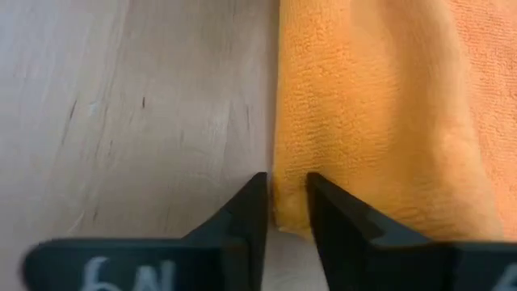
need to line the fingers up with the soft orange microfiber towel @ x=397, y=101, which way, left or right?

right

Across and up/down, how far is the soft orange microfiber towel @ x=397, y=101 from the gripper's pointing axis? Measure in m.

right by 0.047 m / up by 0.035 m

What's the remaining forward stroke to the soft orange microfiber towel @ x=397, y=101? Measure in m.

0.011 m

